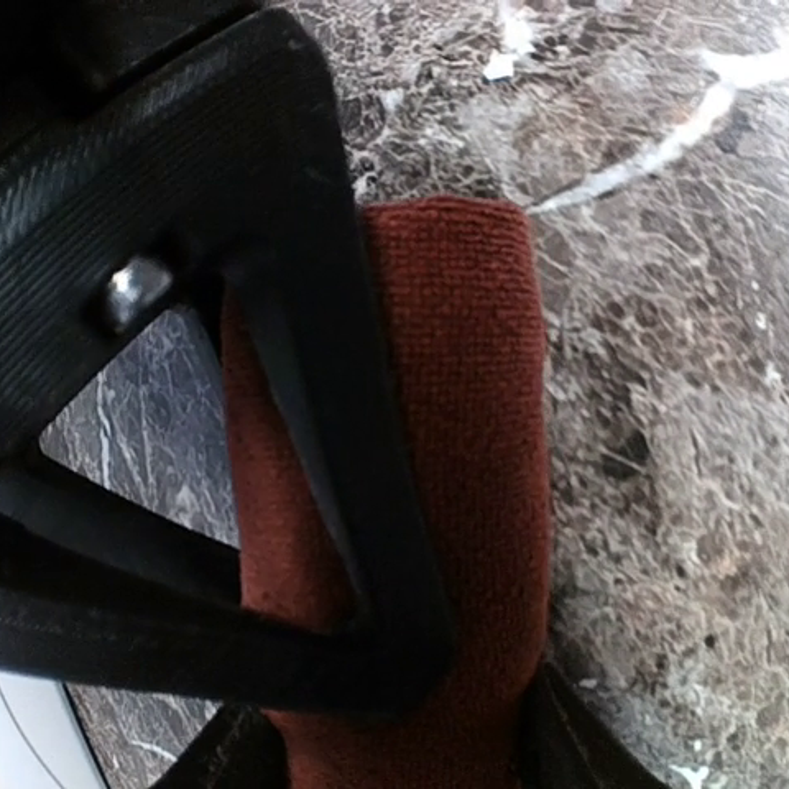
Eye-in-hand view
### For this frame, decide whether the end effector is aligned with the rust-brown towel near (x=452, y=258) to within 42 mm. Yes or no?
No.

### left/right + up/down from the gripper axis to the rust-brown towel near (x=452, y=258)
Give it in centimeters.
Right: 1 cm; up: 7 cm.

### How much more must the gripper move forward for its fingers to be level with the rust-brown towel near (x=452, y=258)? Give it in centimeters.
1 cm.

